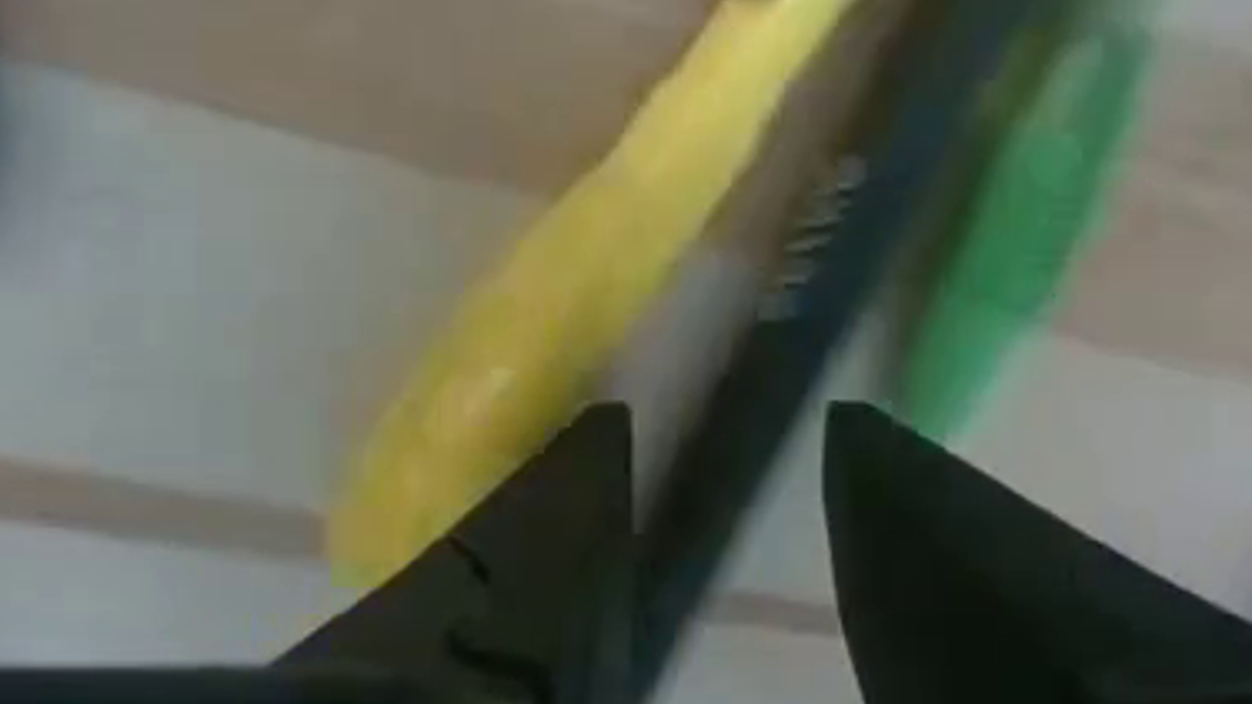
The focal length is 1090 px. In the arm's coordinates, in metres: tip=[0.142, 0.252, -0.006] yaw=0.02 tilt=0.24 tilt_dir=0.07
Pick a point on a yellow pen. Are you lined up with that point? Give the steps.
Yellow pen: at (545, 318)
Where the gripper would land: (722, 430)
Offset right in the image ≈ -0.018 m
Offset up in the image ≈ 0.015 m
Image right, in the arm's axes = (cos(yaw), sin(yaw)) = (cos(0.02), sin(0.02)) = (1.000, 0.020)
Image up, in the arm's axes = (-sin(yaw), cos(yaw)) = (-0.020, 1.000)
Move = offset right · image right + offset up · image up = -0.018 · (1.000, 0.020) + 0.015 · (-0.020, 1.000) = (-0.018, 0.015) m
Target = tip + move = (0.142, 0.252) + (-0.018, 0.015) = (0.124, 0.267) m
Distance to move = √((-0.018)² + 0.015²) = 0.023 m
Lined up (within 0.02 m)? 0.023 ≥ 0.02, so no
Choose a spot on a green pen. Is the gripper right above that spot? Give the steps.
Green pen: at (1060, 105)
Where the gripper would land: (722, 430)
Offset right in the image ≈ 0.037 m
Offset up in the image ≈ 0.031 m
Image right, in the arm's axes = (cos(yaw), sin(yaw)) = (cos(0.02), sin(0.02)) = (1.000, 0.020)
Image up, in the arm's axes = (-sin(yaw), cos(yaw)) = (-0.020, 1.000)
Move = offset right · image right + offset up · image up = 0.037 · (1.000, 0.020) + 0.031 · (-0.020, 1.000) = (0.036, 0.032) m
Target = tip + move = (0.142, 0.252) + (0.036, 0.032) = (0.178, 0.284) m
Distance to move = √(0.036² + 0.032²) = 0.048 m
Lined up (within 0.02 m)? 0.048 ≥ 0.02, so no
